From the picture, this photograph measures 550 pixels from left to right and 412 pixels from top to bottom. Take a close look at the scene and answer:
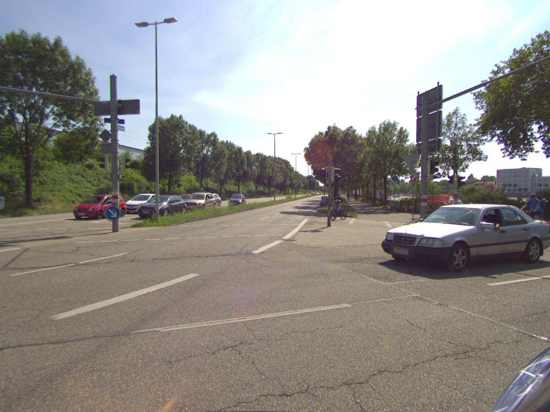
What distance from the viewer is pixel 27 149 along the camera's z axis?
2597 cm

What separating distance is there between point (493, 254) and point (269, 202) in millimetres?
36628

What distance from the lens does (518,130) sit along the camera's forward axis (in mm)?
27682

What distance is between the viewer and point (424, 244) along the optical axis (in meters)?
7.49

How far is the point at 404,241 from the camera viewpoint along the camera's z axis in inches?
317

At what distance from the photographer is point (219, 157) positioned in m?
64.7

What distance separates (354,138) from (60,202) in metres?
28.3

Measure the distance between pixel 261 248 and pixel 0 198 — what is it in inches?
891

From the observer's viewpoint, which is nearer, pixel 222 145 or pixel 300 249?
pixel 300 249

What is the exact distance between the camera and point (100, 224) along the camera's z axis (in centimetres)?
1702

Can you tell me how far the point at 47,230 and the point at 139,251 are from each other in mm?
7393

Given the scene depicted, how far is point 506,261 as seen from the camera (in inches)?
337

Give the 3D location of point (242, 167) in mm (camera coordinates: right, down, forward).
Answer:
(-6897, -7821, 71413)

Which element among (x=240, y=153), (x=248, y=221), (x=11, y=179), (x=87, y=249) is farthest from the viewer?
(x=240, y=153)

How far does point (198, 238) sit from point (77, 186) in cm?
3260

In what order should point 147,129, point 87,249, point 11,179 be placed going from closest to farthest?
point 87,249 < point 11,179 < point 147,129

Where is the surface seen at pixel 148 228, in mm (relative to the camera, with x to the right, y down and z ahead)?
(-5866, 988, 15519)

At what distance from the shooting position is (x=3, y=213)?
22.6 metres

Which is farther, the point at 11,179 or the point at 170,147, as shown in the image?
the point at 170,147

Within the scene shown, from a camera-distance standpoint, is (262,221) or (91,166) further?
(91,166)

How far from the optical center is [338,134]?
34320 millimetres

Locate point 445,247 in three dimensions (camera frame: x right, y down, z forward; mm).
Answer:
(3548, 821, 7341)

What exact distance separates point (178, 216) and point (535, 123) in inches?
1196
